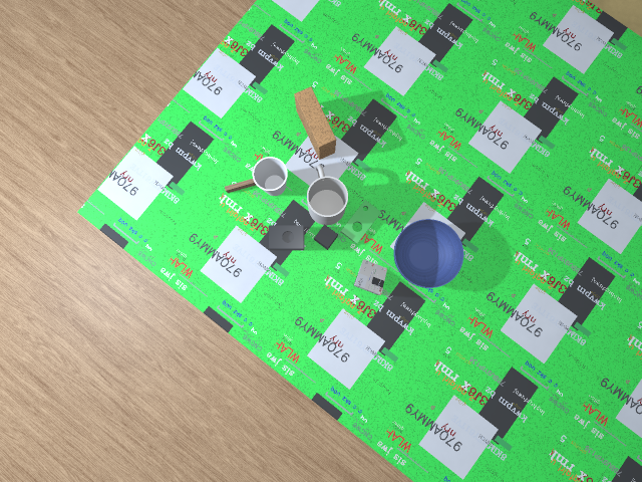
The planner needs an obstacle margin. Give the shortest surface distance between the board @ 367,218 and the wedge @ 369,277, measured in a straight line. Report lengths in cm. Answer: 3.4cm.
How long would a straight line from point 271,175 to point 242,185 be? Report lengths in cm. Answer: 6.6cm.
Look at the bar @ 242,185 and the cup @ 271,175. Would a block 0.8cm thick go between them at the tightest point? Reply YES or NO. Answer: YES.
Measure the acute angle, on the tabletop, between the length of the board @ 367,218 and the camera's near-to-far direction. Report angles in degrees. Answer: 38 deg.
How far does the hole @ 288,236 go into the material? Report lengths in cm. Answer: 0.8cm.
